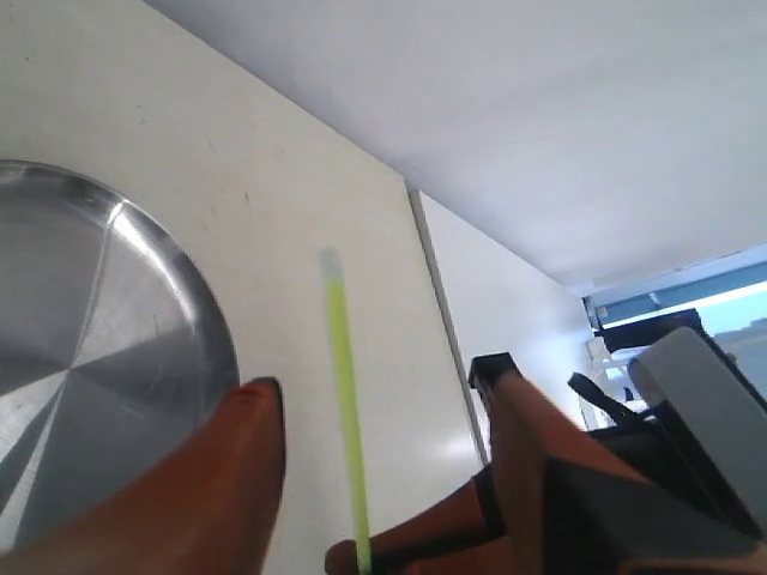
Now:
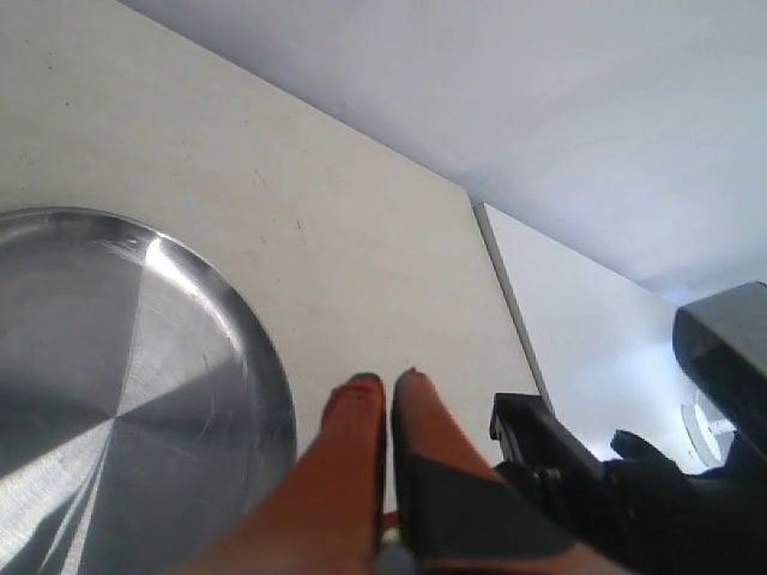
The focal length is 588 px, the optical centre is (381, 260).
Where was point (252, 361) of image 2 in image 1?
[201, 325]
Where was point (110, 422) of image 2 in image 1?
[65, 373]
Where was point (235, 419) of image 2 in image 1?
[182, 378]
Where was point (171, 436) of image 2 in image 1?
[122, 390]
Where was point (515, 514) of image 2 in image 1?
on the gripper
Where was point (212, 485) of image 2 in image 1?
[159, 437]
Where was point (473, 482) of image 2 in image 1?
on the gripper
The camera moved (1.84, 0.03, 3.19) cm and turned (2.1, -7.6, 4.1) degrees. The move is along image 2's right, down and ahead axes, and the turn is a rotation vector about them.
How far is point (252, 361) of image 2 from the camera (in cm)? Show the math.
Match in image 1: (201, 325)
Lens distortion: small
Without the rotation = (201, 325) rotated by (-2.1, 7.6, -4.1) degrees = (288, 354)
Shift in x = 288 − 252 = 36 px
Pixels from centre = 288 − 381 = -93 px
Depth = (focal length × move right − pixels from centre × move ahead) ÷ shift = (588 × 1.84 − (-93) × 3.19) ÷ 36 = (1081.92 − (-296.67)) ÷ 36 = 1378.59 ÷ 36 = 38.3 cm
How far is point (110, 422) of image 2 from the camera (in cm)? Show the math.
Match in image 1: (65, 373)
Lens distortion: small
Without the rotation = (65, 373) rotated by (-2.1, 7.6, -4.1) degrees = (166, 407)
Shift in x = 166 − 110 = 56 px
Pixels from centre = 166 − 381 = -215 px
Depth = (focal length × move right − pixels from centre × move ahead) ÷ shift = (588 × 1.84 − (-215) × 3.19) ÷ 56 = (1081.92 − (-685.85)) ÷ 56 = 1767.77 ÷ 56 = 31.6 cm
